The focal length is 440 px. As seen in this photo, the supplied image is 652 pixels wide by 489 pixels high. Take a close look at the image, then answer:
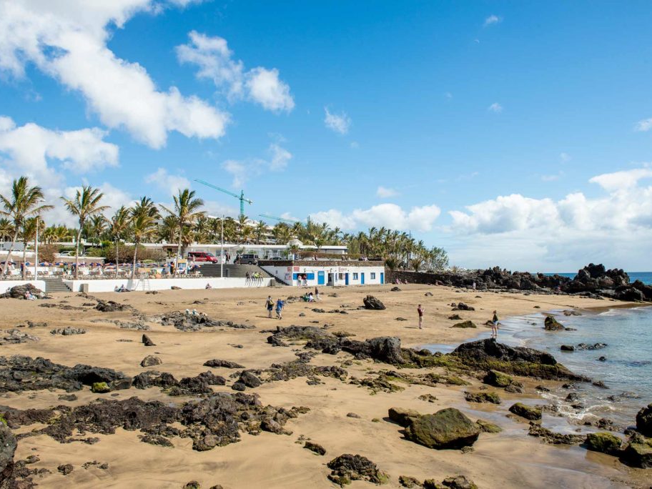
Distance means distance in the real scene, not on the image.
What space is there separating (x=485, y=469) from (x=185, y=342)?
1664cm

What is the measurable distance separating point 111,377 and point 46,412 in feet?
10.6

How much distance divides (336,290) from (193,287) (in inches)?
790

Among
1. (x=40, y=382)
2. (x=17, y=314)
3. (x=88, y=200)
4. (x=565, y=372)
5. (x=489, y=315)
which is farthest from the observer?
(x=88, y=200)

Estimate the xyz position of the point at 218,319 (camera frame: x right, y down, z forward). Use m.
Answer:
(-7.94, 5.58, 31.95)

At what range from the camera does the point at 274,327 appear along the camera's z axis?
29779 millimetres

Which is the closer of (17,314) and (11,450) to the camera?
(11,450)

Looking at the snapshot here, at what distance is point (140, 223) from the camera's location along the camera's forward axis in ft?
188

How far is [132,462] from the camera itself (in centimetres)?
908

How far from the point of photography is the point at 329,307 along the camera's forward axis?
143 feet

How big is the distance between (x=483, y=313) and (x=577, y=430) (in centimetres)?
3258

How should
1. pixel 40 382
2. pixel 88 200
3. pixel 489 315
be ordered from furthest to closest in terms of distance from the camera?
pixel 88 200 → pixel 489 315 → pixel 40 382

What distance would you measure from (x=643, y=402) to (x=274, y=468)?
1566 centimetres

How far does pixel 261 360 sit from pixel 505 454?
11363 mm

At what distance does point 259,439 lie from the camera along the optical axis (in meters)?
10.9

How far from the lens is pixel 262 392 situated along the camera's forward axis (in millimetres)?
14872

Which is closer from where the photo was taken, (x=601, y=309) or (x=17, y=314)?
(x=17, y=314)

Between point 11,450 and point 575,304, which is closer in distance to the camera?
point 11,450

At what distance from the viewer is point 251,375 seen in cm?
1574

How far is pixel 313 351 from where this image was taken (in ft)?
73.3

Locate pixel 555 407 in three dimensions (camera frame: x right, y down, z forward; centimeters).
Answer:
(839, 598, 1607)

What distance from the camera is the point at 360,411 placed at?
1396cm

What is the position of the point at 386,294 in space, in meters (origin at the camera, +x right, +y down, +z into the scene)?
(8.40, 7.08, 60.94)
